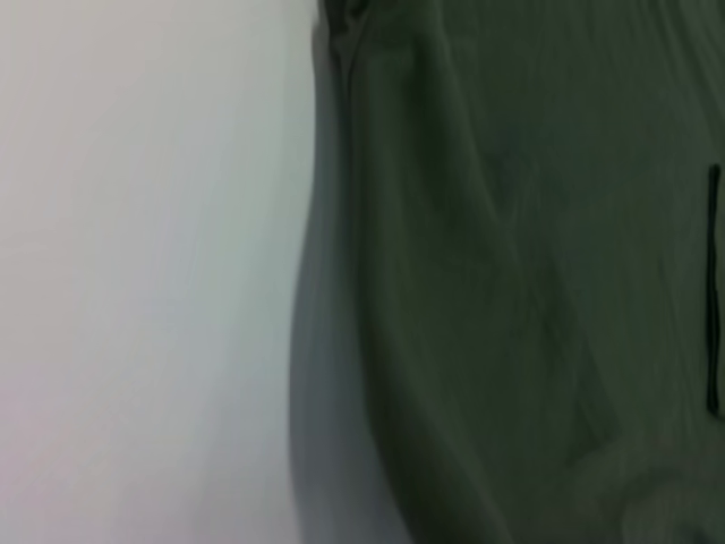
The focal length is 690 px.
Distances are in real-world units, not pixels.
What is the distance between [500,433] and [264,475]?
10.6cm

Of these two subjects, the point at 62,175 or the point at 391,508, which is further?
the point at 391,508

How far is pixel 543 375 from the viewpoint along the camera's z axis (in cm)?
28.3

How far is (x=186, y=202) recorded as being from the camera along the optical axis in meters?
0.183

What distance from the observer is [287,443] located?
7.52 inches

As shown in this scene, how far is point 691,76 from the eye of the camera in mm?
478

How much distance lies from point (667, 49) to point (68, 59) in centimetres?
40.9

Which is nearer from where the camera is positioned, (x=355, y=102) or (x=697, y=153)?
(x=355, y=102)

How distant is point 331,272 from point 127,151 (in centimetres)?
7.0

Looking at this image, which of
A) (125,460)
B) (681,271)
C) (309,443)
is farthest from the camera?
(681,271)

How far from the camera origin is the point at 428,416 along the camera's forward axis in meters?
0.218

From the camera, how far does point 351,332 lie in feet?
0.708

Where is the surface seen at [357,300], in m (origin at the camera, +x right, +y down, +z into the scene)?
(0.001, 0.008, 0.219)

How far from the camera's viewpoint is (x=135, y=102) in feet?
0.588

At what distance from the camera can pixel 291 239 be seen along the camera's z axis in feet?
0.675

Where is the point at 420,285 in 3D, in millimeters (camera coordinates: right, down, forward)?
(23, 3, 238)

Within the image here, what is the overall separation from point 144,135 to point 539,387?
0.182 meters

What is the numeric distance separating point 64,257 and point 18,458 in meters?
0.044

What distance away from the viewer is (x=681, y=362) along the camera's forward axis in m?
0.379

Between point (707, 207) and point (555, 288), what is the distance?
0.697 ft

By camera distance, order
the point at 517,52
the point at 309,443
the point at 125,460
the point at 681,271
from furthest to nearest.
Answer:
the point at 681,271, the point at 517,52, the point at 309,443, the point at 125,460

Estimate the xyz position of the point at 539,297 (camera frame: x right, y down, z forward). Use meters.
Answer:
(0.078, 0.009, 0.291)

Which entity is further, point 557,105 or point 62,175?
point 557,105
